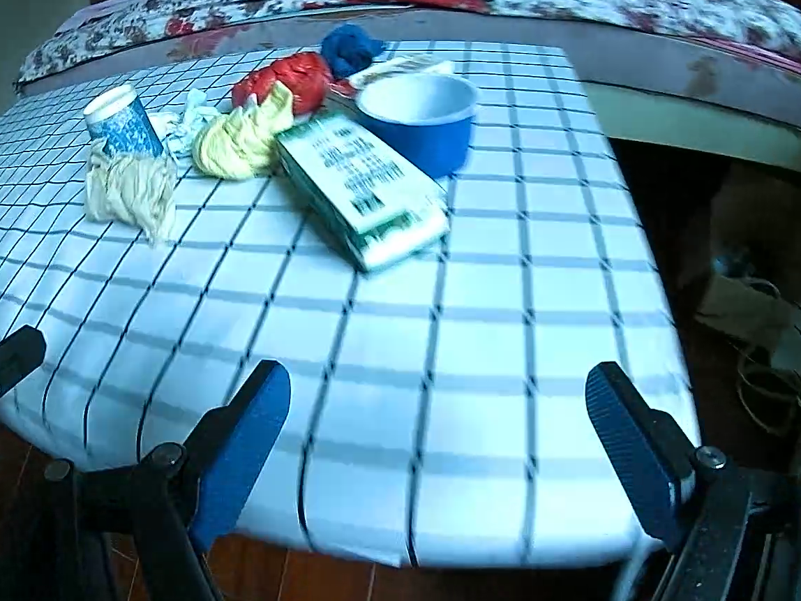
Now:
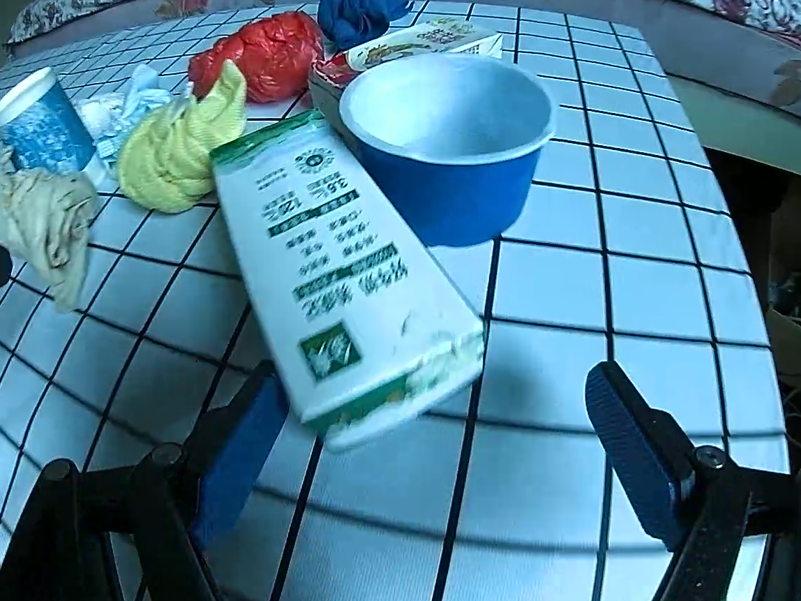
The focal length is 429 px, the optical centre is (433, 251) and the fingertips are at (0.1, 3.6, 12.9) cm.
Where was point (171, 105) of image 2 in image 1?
[236, 110]
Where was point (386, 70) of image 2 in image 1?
[379, 84]
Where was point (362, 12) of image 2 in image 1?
[354, 51]
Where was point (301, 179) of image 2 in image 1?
[338, 141]
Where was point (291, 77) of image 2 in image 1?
[312, 97]
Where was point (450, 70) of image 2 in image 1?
[420, 82]
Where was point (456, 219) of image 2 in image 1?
[426, 157]
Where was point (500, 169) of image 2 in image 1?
[450, 126]
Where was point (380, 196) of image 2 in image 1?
[385, 145]
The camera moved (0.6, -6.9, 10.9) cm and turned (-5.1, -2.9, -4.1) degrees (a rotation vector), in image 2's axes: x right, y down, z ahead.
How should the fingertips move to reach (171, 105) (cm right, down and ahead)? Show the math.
In image 1: (236, 110)
Lens distortion: too large to triangulate
Depth ~ 17.2 cm
Right of the camera ~ -12.8 cm
Down from the camera ~ -7.1 cm
From the fingertips = (right, down, depth) - fingertips = (-12.8, -7.1, 17.2) - (0.1, 3.6, 12.9) = (-12.9, -10.7, 4.3) cm
Would closing now pinch that exact spot? no
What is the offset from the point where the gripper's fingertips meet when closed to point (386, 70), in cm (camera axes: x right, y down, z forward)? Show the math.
In image 1: (379, 84)
Lens distortion: too large to triangulate
Depth ~ 17.3 cm
Right of the camera ~ -2.0 cm
Down from the camera ~ -7.8 cm
From the fingertips = (right, down, depth) - fingertips = (-2.0, -7.8, 17.3) - (0.1, 3.6, 12.9) = (-2.1, -11.4, 4.4) cm
Would closing now pinch that exact spot? no
